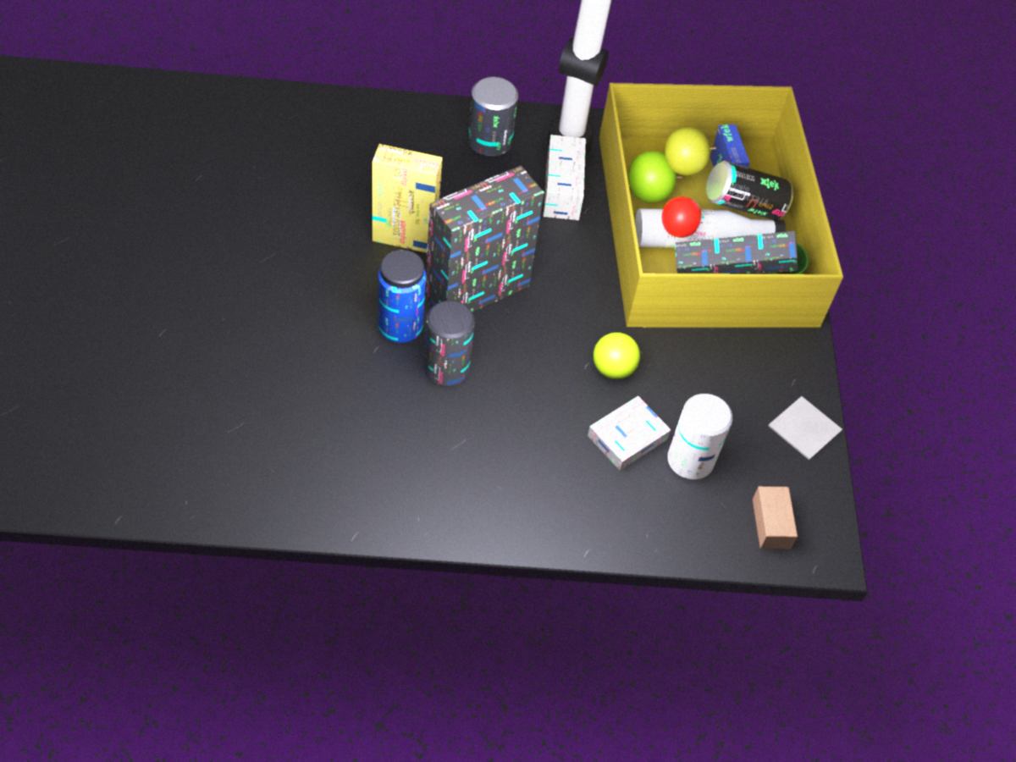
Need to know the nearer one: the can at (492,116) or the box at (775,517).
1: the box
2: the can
1
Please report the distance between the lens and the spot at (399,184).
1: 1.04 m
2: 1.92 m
2
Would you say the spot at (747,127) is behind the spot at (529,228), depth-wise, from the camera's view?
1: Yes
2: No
1
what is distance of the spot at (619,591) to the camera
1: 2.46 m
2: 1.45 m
1
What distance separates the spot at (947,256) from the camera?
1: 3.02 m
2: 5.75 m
1
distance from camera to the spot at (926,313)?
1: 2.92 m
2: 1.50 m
1
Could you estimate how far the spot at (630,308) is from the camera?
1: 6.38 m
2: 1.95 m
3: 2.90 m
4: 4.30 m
2
